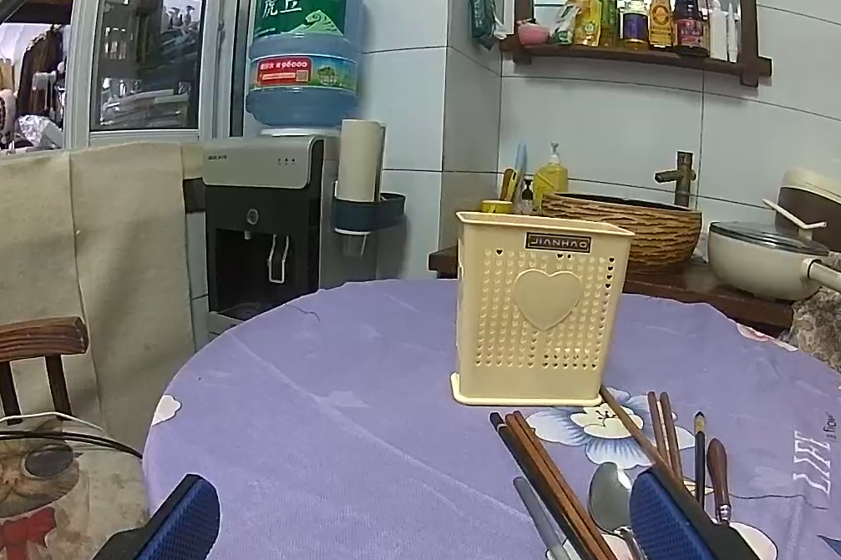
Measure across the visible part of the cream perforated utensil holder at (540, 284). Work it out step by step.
Actual size: about 13.2 cm
Edge pixels: (457, 307), (615, 314)
Size in pixels = sqrt((615 - 457)^2 + (314 - 307)^2) = 158 px
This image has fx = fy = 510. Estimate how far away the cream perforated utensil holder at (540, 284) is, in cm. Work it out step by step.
Depth = focal length * actual size / size in pixels = 510 * 13.2 / 158 = 42.6 cm
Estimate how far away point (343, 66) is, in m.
1.000
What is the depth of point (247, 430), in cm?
36.6
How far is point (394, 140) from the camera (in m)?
1.153
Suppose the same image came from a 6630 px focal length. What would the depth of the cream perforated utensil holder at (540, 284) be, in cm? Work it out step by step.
Depth = focal length * actual size / size in pixels = 6630 * 13.2 / 158 = 553.9 cm
